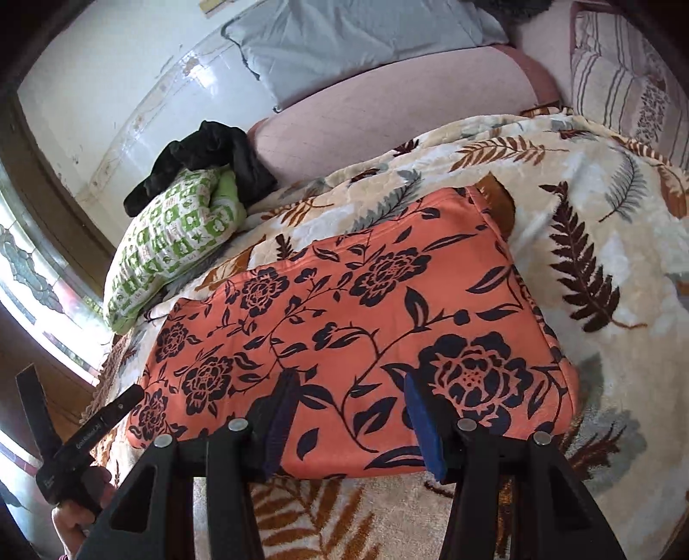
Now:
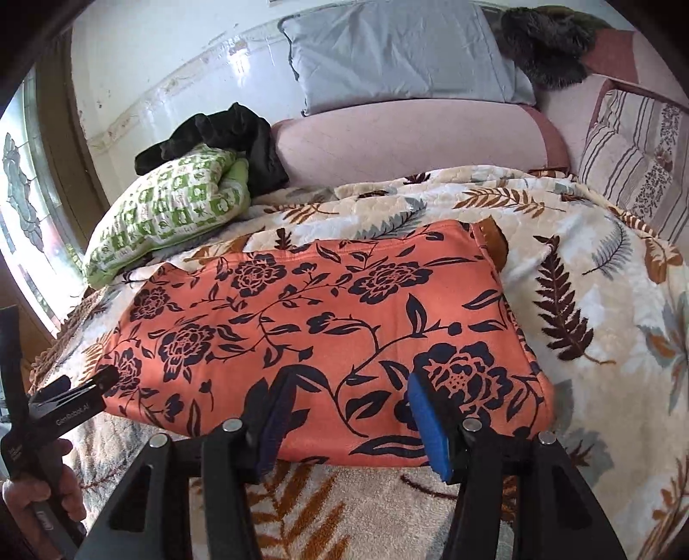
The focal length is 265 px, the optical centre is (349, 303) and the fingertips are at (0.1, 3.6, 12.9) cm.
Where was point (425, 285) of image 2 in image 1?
[423, 274]
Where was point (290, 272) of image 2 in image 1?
[293, 281]
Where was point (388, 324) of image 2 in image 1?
[387, 325]
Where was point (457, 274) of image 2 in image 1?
[456, 255]
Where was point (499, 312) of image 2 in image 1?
[510, 291]
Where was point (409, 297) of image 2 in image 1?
[407, 290]
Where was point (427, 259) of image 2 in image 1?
[425, 243]
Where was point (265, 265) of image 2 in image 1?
[269, 279]
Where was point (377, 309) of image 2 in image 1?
[376, 312]
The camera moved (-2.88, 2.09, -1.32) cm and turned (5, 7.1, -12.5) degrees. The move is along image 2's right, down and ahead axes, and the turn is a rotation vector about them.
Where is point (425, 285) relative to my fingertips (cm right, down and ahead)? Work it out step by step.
Match in image 1: (423, 274)
Lens distortion: small
Corrected for the turn = (423, 274) rotated by (-5, -7.1, 12.5) degrees = (391, 310)
Parallax in x = 391 - 425 = -34 px
Pixels from centre = 391 - 349 = 42 px
Depth = (focal length × move right - pixels from centre × move ahead) / parallax = (265 × (-2.88) - 42 × (-1.32)) / (-34) = (-763.2 - (-55.44)) / (-34) = -707.76 / (-34) = 20.8 cm
Right of the camera ≈ 6.1 cm
Down from the camera ≈ -1.5 cm
Offset = (right, down, depth) - fingertips = (6.1, -1.5, 20.8) - (0.1, 3.6, 12.9) = (6.0, -5.1, 7.9) cm
Would the fingertips close on that exact spot? no
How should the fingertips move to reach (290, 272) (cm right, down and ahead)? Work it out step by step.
Match in image 1: (293, 281)
Lens distortion: small
Corrected for the turn = (293, 281) rotated by (-5, -7.1, 12.5) degrees = (262, 288)
Parallax in x = 262 - 290 = -28 px
Pixels from centre = 262 - 349 = -87 px
Depth = (focal length × move right - pixels from centre × move ahead) / parallax = (265 × (-2.88) - (-87) × (-1.32)) / (-28) = (-763.2 - 114.84) / (-28) = -878.04 / (-28) = 31.4 cm
Right of the camera ≈ -7.2 cm
Down from the camera ≈ -3.8 cm
Offset = (right, down, depth) - fingertips = (-7.2, -3.8, 31.4) - (0.1, 3.6, 12.9) = (-7.3, -7.4, 18.5) cm
Would the fingertips close on that exact spot? no
